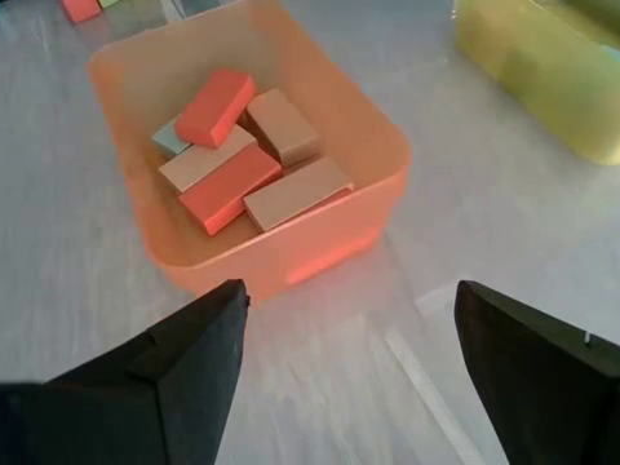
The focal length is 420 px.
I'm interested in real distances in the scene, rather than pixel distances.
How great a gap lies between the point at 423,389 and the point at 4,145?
13.61 inches

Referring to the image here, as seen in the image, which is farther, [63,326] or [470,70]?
[470,70]

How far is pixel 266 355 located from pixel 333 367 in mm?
35

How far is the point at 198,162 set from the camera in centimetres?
26.7

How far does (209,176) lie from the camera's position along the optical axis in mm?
260

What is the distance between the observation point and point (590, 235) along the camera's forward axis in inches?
9.34

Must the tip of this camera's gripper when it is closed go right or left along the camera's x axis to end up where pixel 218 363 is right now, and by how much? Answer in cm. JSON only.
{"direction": "left", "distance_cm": 2.9}

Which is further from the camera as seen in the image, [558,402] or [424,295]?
[424,295]

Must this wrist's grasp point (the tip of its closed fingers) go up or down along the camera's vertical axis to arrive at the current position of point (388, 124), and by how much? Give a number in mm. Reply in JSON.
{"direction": "up", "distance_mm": 70}

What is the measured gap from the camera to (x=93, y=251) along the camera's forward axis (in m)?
0.260

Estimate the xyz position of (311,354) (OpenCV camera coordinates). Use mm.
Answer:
(1, 62, 213)

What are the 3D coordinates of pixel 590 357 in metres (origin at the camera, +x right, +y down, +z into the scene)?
(0.044, 0.020, 0.066)

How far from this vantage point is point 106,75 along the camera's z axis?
0.260 m

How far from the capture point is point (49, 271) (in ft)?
0.833

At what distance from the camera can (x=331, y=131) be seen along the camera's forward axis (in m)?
0.265

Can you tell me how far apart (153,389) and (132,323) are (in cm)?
19.1

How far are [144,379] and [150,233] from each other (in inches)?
5.35

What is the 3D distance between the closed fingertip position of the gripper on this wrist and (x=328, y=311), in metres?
0.118

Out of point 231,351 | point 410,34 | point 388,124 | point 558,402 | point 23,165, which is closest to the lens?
point 558,402

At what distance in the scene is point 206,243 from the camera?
0.250 m

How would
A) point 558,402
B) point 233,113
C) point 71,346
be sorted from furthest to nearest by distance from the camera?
1. point 233,113
2. point 71,346
3. point 558,402

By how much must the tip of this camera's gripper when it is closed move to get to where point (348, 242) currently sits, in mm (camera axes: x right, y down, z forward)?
(9, -13, 109)

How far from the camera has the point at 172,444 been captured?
0.064 meters

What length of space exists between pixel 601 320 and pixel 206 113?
0.254m

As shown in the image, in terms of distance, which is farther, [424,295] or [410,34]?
[410,34]

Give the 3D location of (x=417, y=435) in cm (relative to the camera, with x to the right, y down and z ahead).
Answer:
(4.8, 9.1, 18.8)

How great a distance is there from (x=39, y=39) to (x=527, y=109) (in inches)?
17.48
